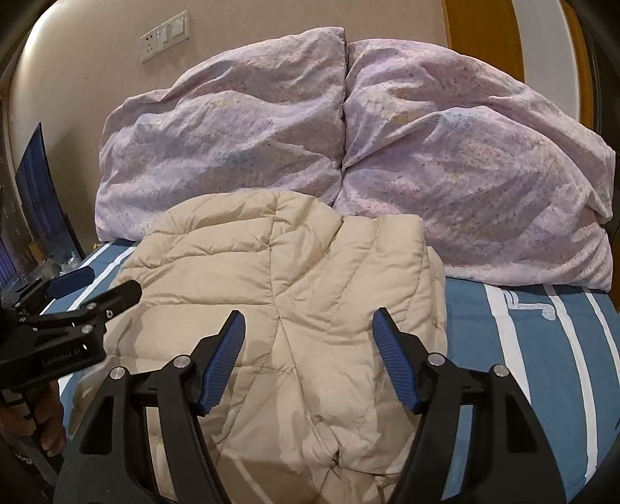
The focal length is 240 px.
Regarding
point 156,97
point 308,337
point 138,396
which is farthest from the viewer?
point 156,97

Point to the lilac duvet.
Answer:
(348, 135)

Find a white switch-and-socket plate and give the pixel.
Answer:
(166, 37)

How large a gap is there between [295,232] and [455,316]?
20.7 centimetres

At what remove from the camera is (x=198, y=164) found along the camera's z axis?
338 millimetres

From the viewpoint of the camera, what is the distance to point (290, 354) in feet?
0.424

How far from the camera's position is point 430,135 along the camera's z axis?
0.233 m

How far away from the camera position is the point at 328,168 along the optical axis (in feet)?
1.102

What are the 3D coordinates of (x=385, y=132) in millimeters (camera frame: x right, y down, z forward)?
(92, -145, 255)

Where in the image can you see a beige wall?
[89,78]

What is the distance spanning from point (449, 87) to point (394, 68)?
7.5 centimetres

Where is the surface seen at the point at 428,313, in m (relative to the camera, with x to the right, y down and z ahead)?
(0.072, 0.038, 0.129)

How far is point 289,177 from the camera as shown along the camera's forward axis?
0.331 meters

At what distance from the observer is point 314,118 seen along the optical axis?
0.296 metres

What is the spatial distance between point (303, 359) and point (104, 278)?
0.450 meters

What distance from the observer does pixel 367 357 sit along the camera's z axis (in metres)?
0.117

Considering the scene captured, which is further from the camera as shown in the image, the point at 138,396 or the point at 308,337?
the point at 308,337

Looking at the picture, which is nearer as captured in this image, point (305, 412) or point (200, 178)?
point (305, 412)

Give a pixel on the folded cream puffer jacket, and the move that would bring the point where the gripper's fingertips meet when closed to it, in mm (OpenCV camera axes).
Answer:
[294, 310], offset (-11, 1, 23)

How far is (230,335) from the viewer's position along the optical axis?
0.310 ft

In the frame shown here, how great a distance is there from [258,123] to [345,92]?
0.462 feet
